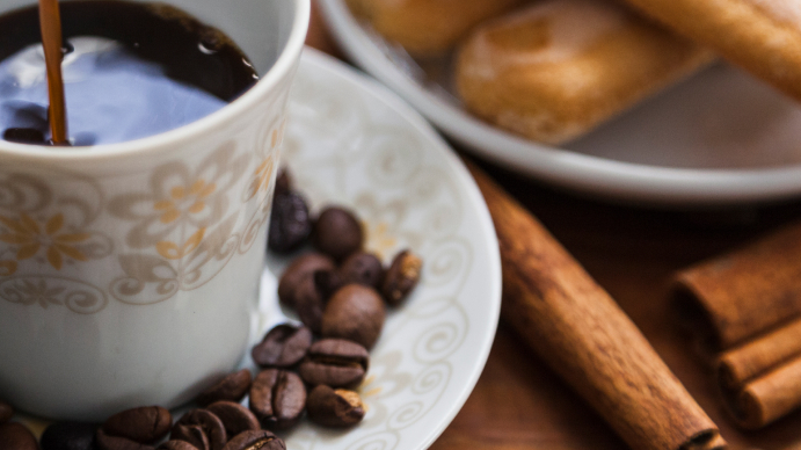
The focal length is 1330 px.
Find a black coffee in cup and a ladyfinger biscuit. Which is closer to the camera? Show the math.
Black coffee in cup: at (96, 72), depth ≈ 19.7 cm
Ladyfinger biscuit: at (568, 64), depth ≈ 24.1 cm
Compare the depths: 19.7 < 24.1
Answer: black coffee in cup
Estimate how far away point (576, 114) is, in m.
0.241
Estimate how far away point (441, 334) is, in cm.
20.3
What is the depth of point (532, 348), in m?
0.221
